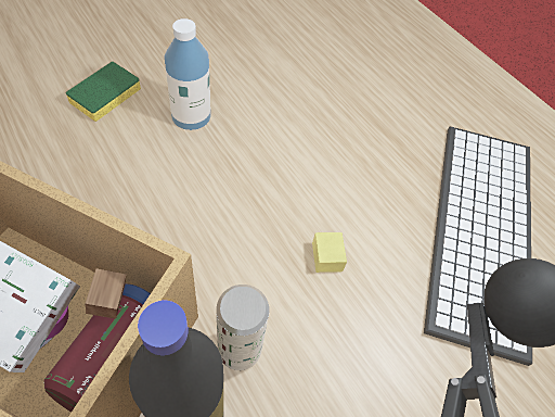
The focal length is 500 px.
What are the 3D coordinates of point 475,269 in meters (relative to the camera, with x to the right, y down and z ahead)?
(0.264, 0.081, 0.684)

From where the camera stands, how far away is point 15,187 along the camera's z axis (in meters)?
0.53

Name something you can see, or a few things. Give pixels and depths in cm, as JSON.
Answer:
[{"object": "can", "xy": [241, 326], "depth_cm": 49.0}, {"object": "bottle", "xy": [178, 380], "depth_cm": 36.4}, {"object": "block", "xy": [105, 293], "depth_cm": 50.4}]

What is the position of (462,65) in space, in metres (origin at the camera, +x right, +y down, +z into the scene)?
(0.341, -0.265, 0.928)

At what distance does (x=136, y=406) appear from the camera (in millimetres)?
533

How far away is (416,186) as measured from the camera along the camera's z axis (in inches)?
30.26

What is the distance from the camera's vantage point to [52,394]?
0.50 m

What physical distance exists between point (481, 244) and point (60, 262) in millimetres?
567

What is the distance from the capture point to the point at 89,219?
0.51 meters

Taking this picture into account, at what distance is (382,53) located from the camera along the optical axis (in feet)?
3.04

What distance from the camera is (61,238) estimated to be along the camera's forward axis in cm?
59.7

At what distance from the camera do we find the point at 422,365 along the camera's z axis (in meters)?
0.62
